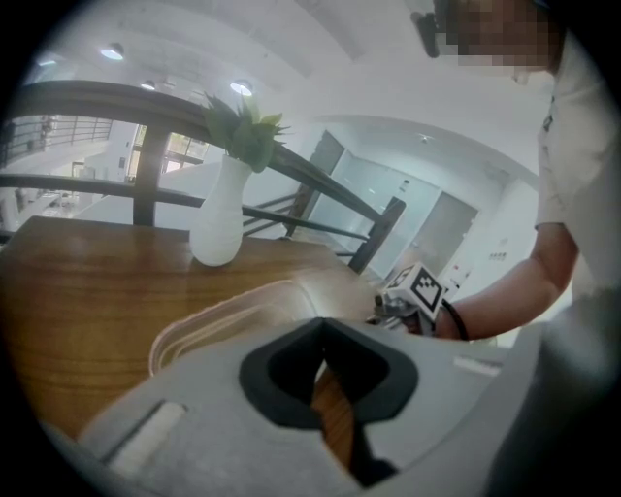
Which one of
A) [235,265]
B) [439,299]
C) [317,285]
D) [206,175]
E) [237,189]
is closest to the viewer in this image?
[439,299]

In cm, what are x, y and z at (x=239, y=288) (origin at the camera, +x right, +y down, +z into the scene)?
(-14.9, 8.2, 25.2)

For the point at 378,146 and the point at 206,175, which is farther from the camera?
the point at 378,146

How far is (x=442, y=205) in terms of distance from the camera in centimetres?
255.7

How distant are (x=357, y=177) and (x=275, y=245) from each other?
408.1 centimetres

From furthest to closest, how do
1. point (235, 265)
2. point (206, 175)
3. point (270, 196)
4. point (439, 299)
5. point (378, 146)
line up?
1. point (378, 146)
2. point (270, 196)
3. point (206, 175)
4. point (235, 265)
5. point (439, 299)

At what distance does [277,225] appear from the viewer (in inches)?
98.53

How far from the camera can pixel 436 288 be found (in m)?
0.175

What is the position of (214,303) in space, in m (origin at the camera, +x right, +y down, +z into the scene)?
(-0.167, 0.094, 0.200)

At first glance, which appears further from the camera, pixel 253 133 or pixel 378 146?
pixel 378 146

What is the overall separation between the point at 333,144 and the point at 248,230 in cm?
305.4

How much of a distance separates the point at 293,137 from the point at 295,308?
393.7 centimetres

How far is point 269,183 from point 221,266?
6.692ft

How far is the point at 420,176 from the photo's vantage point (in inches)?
110.76

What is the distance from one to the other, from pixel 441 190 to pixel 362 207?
9.999ft

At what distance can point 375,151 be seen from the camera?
3.449 metres

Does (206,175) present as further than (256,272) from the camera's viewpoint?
Yes

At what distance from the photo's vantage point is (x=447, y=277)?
97.77 inches

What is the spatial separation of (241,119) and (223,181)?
10.2 centimetres

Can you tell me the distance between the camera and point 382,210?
11.192 ft

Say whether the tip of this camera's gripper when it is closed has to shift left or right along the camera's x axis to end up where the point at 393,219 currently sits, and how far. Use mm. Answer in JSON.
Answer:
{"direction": "right", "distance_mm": 827}

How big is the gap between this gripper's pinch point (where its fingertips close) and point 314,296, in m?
0.243

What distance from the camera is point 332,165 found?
374.6 centimetres

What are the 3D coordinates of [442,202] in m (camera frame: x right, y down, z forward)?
(2.730, -0.941, 2.553)

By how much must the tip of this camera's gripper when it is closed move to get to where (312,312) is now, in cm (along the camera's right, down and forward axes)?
(-1.8, 8.5, 17.7)

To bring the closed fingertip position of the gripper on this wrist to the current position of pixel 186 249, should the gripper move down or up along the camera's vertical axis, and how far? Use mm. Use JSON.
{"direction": "up", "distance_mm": 44}

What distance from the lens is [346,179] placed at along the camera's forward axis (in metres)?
4.043
